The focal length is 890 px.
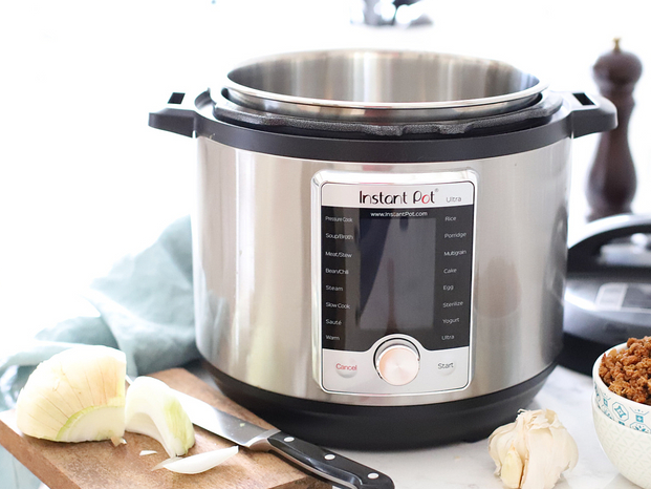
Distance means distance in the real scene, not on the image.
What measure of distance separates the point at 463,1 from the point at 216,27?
0.59m

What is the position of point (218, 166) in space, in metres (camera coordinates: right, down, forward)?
(-0.09, -0.06, 0.73)

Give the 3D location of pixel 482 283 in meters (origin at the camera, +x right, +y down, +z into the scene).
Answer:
(0.12, 0.03, 0.70)

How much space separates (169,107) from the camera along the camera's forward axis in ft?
2.51

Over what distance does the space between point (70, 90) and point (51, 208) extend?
1.32 feet

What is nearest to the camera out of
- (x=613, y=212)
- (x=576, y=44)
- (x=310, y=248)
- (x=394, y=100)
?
(x=310, y=248)

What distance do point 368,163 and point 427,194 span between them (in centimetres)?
5

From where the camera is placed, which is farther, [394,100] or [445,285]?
[394,100]

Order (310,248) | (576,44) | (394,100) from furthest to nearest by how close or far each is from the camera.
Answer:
(576,44)
(394,100)
(310,248)

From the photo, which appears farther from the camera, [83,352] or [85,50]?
[85,50]

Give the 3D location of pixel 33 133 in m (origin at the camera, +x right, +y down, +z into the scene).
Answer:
(-0.56, -0.21, 1.73)

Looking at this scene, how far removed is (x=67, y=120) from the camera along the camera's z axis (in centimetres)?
175

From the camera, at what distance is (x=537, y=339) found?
0.75m

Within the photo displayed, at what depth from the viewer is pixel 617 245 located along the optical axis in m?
1.11

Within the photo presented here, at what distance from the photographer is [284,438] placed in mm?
706

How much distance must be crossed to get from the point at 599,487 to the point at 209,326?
0.35m

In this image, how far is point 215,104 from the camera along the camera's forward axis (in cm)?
75

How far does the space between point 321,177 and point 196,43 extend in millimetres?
1292

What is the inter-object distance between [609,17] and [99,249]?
95cm

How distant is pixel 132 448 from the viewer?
725mm

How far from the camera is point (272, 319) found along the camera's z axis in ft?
2.36

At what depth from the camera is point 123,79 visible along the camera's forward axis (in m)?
1.86
